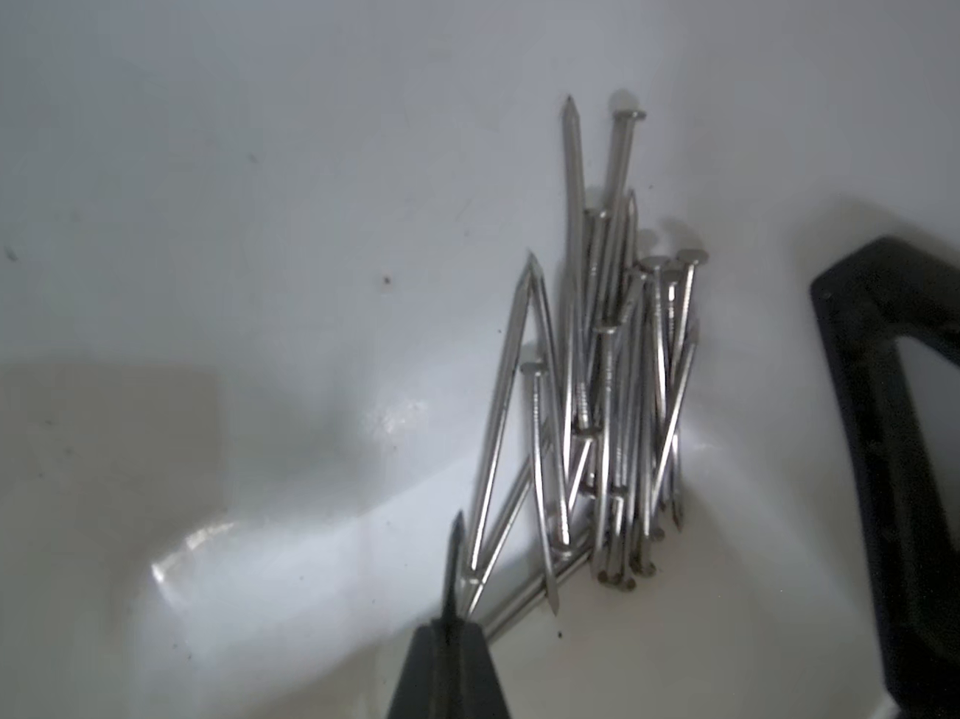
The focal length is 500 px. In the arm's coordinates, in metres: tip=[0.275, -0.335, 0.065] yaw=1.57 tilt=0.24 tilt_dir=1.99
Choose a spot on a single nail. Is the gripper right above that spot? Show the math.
Single nail: at (457, 552)
Where the gripper would land: (427, 517)
Error right in the image ≈ 0.008 m
Error up in the image ≈ -0.013 m
Image right, in the arm's axes = (cos(yaw), sin(yaw)) = (cos(1.57), sin(1.57)) = (0.001, 1.000)
Image up, in the arm's axes = (-sin(yaw), cos(yaw)) = (-1.000, 0.001)
Move = error right × image right + error up × image up = 0.008 × (0.001, 1.000) + (-0.013) × (-1.000, 0.001) = (0.013, 0.008) m
Target = tip + move = (0.275, -0.335) + (0.013, 0.008) = (0.288, -0.327) m
Length of the move = √(0.013² + 0.008²) = 0.015 m
Lined up (within 0.02 m)? 0.015 < 0.02, so yes
